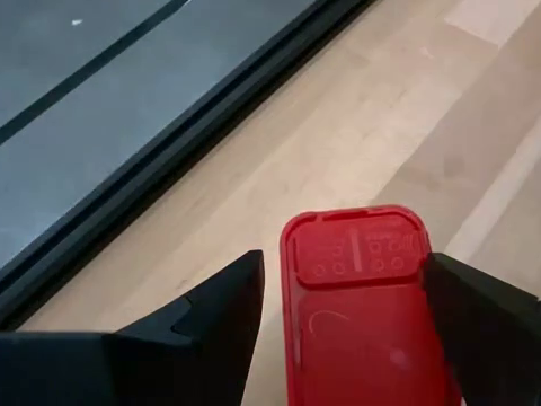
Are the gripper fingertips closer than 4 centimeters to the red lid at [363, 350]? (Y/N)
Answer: Y
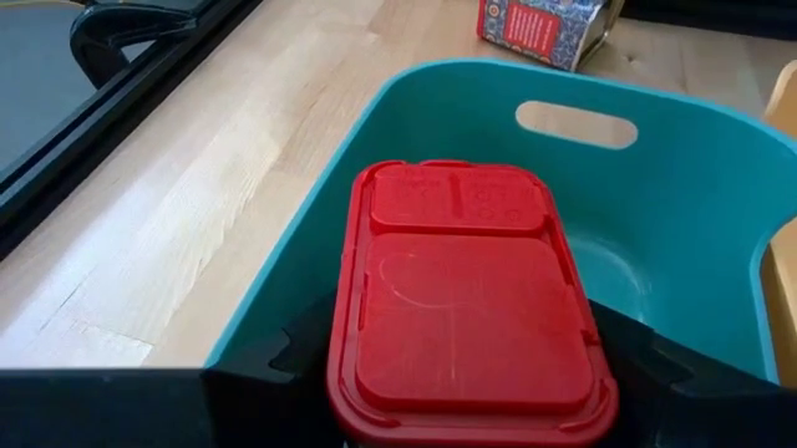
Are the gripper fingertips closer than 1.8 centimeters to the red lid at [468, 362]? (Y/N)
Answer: N
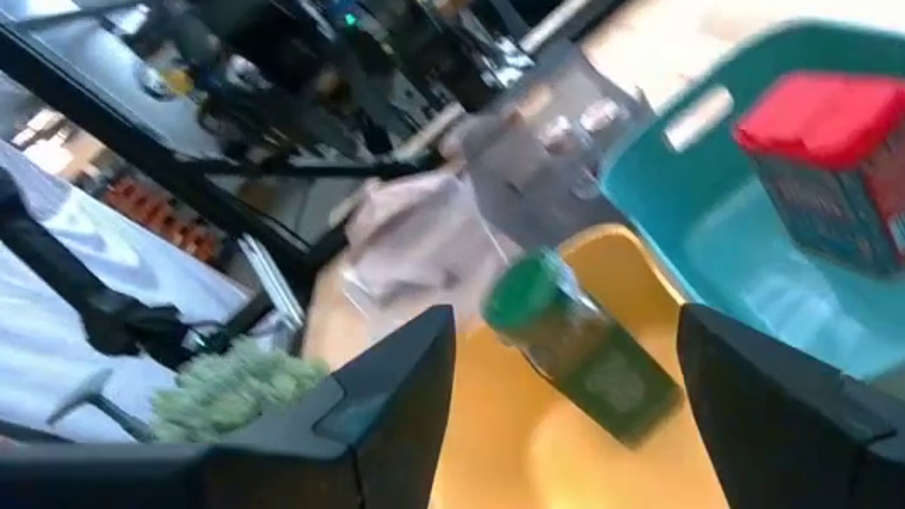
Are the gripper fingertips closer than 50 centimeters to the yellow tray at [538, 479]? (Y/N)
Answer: Y
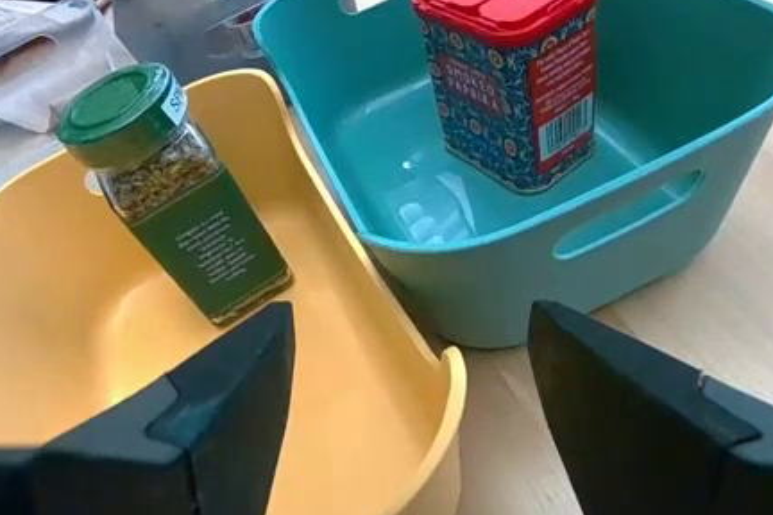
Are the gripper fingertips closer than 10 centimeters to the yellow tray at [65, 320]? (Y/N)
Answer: N
